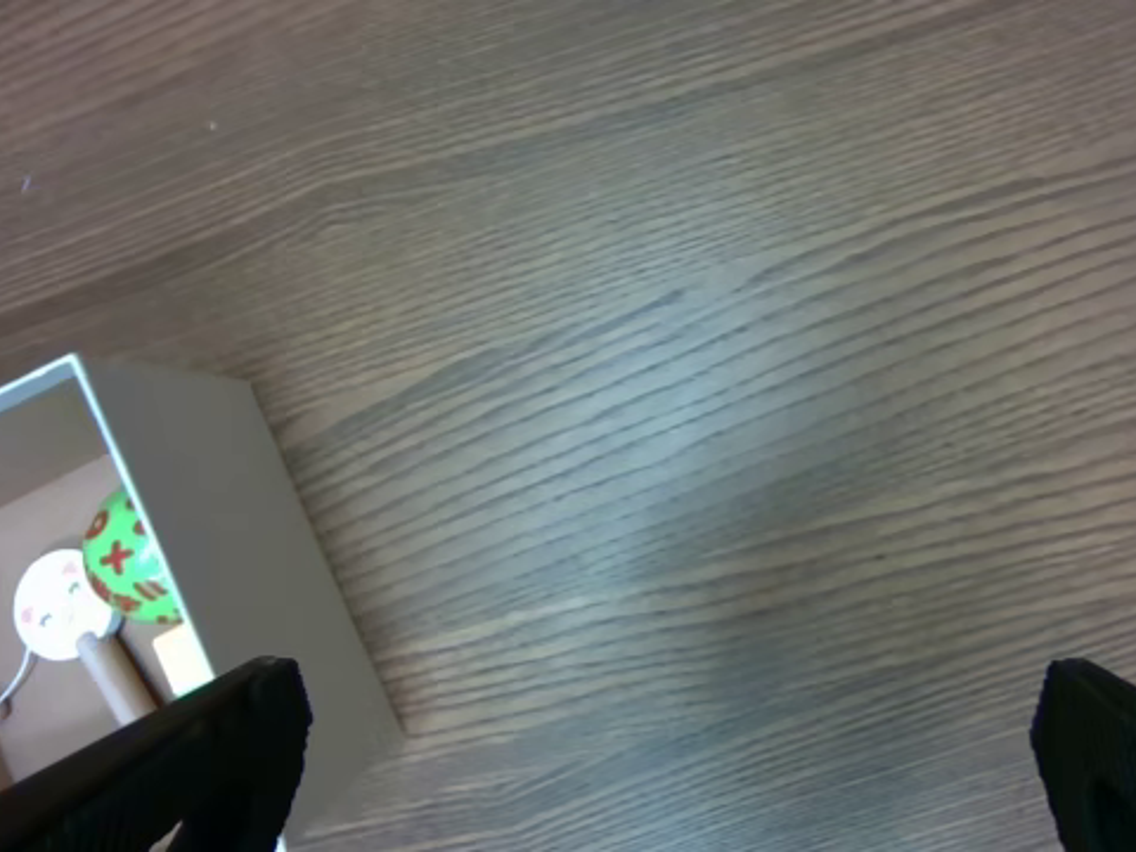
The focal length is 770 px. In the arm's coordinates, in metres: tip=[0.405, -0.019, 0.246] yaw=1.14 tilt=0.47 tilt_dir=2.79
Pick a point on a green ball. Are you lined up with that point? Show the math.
Green ball: pixel (126, 576)
Where the gripper would land: (683, 523)
Error right in the picture ≈ -0.217 m
Error up in the picture ≈ -0.018 m
Picture right, in the arm's axes = (cos(yaw), sin(yaw)) = (cos(1.14), sin(1.14)) = (0.418, 0.909)
Picture up, in the arm's axes = (-sin(yaw), cos(yaw)) = (-0.909, 0.418)
Move = error right · picture right + error up · picture up = -0.217 · (0.418, 0.909) + (-0.018) · (-0.909, 0.418) = (-0.074, -0.205) m
Target = tip + move = (0.405, -0.019) + (-0.074, -0.205) = (0.331, -0.224) m
Length of the move = √((-0.074)² + (-0.205)²) = 0.218 m
Lined up (within 0.02 m)? 0.218 ≥ 0.02, so no
